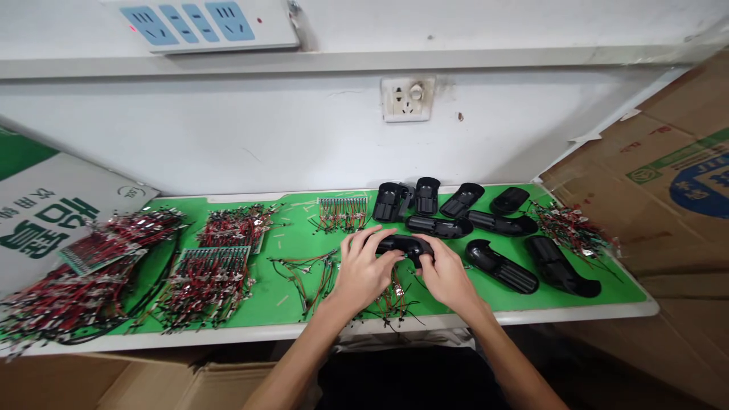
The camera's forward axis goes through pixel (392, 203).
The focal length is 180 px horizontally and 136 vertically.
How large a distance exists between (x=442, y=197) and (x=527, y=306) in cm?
32.5

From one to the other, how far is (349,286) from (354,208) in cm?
24.3

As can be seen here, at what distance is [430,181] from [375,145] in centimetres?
18.1

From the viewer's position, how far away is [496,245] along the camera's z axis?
1.263 ft

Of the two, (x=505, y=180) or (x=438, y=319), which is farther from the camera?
(x=505, y=180)

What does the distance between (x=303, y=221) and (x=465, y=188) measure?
415 millimetres

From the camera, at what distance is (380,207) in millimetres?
424

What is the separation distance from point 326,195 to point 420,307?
38.8 centimetres

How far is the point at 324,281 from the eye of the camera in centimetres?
33.1

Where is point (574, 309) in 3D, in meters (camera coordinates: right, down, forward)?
(0.312, 0.242, 0.309)

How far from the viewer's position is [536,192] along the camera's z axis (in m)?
0.48

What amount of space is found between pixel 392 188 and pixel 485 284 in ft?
1.08

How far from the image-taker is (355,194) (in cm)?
48.1

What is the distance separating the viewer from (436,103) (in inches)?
12.44

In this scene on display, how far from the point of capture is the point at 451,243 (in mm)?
387

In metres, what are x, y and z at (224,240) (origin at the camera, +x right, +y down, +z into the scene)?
(-0.358, 0.105, 0.383)

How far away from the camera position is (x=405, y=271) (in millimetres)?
347

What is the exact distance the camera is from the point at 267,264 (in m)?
0.36

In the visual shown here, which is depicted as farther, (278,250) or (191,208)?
(191,208)

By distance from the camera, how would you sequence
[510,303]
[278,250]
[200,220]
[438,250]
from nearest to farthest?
[438,250] → [510,303] → [278,250] → [200,220]

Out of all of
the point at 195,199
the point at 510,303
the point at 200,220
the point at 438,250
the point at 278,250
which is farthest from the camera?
the point at 195,199

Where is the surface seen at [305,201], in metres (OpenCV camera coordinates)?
(-0.229, -0.008, 0.473)

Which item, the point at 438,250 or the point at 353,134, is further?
the point at 353,134
